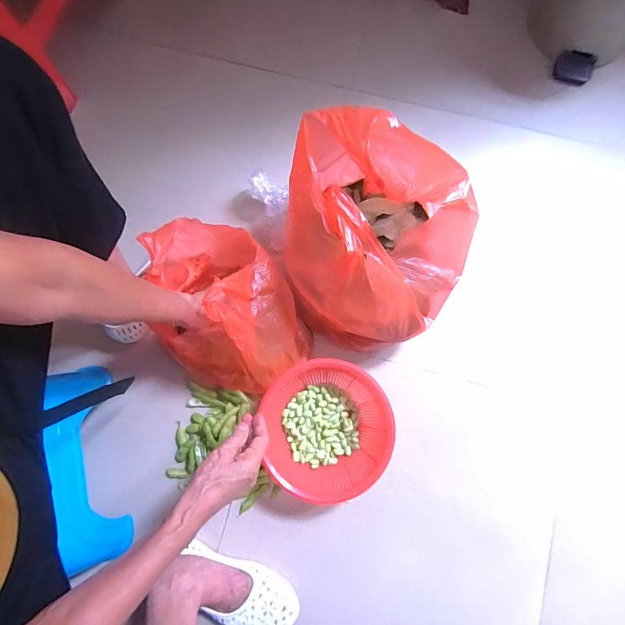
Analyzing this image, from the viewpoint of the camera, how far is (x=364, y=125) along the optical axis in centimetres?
43.1

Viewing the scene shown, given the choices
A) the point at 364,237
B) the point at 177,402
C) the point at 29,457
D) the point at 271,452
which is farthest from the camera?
the point at 177,402

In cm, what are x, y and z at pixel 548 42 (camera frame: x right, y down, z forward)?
(45.2, -51.7, 73.1)

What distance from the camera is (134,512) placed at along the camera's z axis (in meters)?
0.582

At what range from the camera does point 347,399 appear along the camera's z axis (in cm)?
61.7

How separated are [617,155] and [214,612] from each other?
1.072 m

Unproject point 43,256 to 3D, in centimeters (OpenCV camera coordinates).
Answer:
(-21.9, -4.6, 31.0)

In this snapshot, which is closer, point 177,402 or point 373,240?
point 373,240

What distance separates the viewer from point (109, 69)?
2.703 ft

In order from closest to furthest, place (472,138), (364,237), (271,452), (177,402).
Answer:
(364,237), (271,452), (177,402), (472,138)

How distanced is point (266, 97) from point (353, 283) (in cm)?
56.7

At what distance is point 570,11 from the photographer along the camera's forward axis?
678mm

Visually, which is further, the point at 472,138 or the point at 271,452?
the point at 472,138

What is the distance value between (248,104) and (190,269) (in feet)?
1.486

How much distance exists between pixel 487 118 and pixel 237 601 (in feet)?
3.064

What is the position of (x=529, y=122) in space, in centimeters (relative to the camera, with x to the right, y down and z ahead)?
(43.3, -38.0, 76.2)

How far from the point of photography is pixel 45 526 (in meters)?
0.391

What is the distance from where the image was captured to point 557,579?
0.596m

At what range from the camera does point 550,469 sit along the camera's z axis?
625mm

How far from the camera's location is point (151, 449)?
614 millimetres

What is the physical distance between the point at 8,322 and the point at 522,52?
37.66 inches

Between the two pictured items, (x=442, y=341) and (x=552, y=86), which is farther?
(x=552, y=86)

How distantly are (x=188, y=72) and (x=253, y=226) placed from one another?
41.2 centimetres
